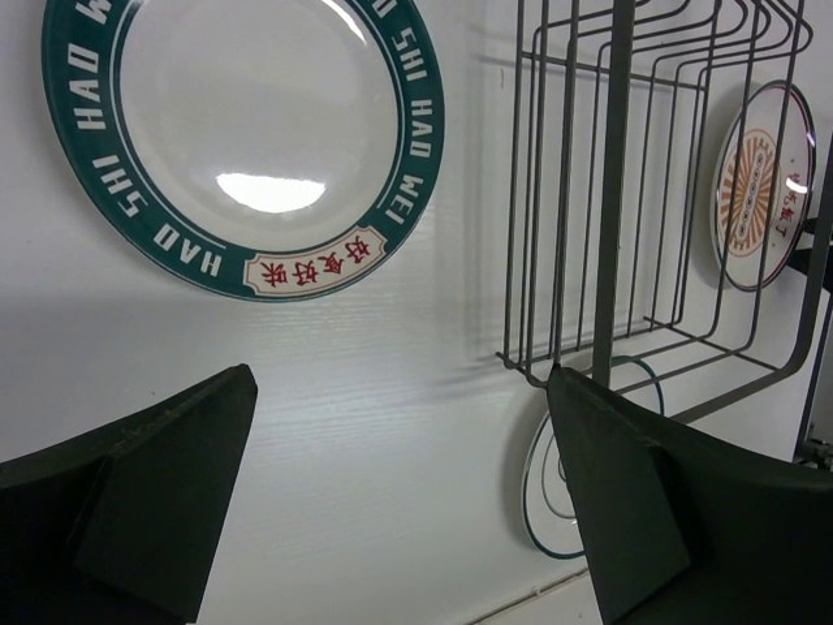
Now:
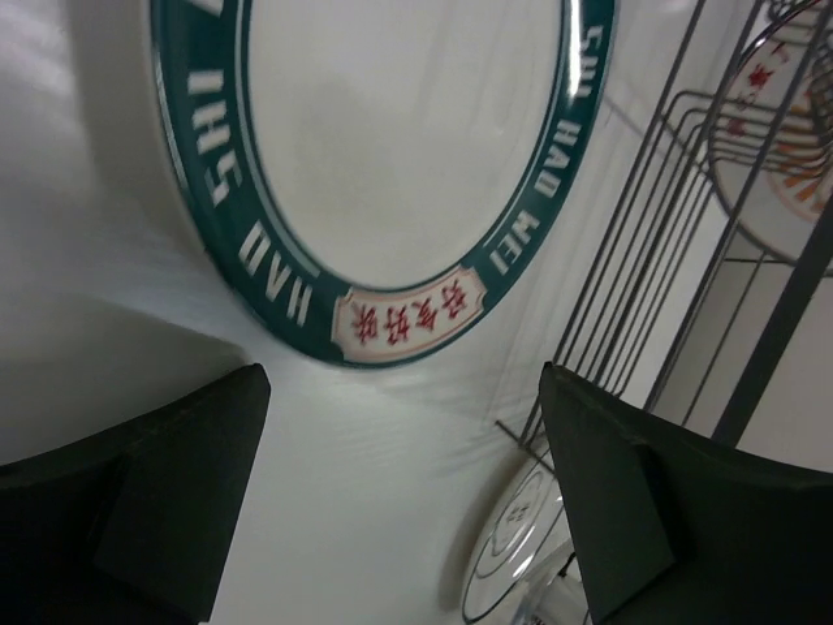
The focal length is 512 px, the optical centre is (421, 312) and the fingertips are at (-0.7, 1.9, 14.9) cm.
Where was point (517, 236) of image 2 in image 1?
[406, 193]
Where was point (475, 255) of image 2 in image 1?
[371, 216]
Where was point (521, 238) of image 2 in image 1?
[410, 194]
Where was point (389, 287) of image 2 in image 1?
[294, 249]
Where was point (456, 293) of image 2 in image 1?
[359, 245]
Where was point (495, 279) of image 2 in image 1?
[393, 229]
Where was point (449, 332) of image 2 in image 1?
[356, 272]
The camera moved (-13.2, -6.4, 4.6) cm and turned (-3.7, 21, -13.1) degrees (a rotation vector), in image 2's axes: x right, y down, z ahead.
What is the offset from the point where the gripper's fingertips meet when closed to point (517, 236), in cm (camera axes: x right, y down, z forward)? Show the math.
In image 1: (406, 193)
Lens distortion: small
Corrected for the turn = (406, 193) rotated by (3.7, -21, 13.1) degrees = (242, 124)
Parallax in x = 242 − 517 = -275 px
Pixels from centre = 242 − 421 = -179 px
Depth = (focal length × move right − pixels from centre × move ahead) ÷ parallax = (512 × (-13.2) − (-179) × 4.6) ÷ (-275) = (-6758.4 − (-823.4)) ÷ (-275) = -5935 ÷ (-275) = 21.6 cm
Right of the camera = (x − centre x) × depth ÷ focal length = (517 − 421) × 21.6 ÷ 512 = 4.1 cm
Down from the camera = (y − centre y) × depth ÷ focal length = (236 − 312) × 21.6 ÷ 512 = -3.2 cm
Offset = (right, down, depth) − fingertips = (4.1, -3.2, 21.6) − (-0.7, 1.9, 14.9) = (4.8, -5.1, 6.7) cm
Between the fingers? no
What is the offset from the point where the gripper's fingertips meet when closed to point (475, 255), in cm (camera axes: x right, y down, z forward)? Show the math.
In image 1: (371, 216)
Lens distortion: small
Corrected for the turn = (371, 216) rotated by (3.7, -21, 13.1) degrees = (196, 136)
Parallax in x = 196 − 475 = -279 px
Pixels from centre = 196 − 421 = -225 px
Depth = (focal length × move right − pixels from centre × move ahead) ÷ parallax = (512 × (-13.2) − (-225) × 4.6) ÷ (-279) = (-6758.4 − (-1035)) ÷ (-279) = -5723.4 ÷ (-279) = 20.5 cm
Right of the camera = (x − centre x) × depth ÷ focal length = (475 − 421) × 20.5 ÷ 512 = 2.2 cm
Down from the camera = (y − centre y) × depth ÷ focal length = (255 − 312) × 20.5 ÷ 512 = -2.3 cm
Offset = (right, down, depth) − fingertips = (2.2, -2.3, 20.5) − (-0.7, 1.9, 14.9) = (2.9, -4.2, 5.6) cm
Between the fingers? no
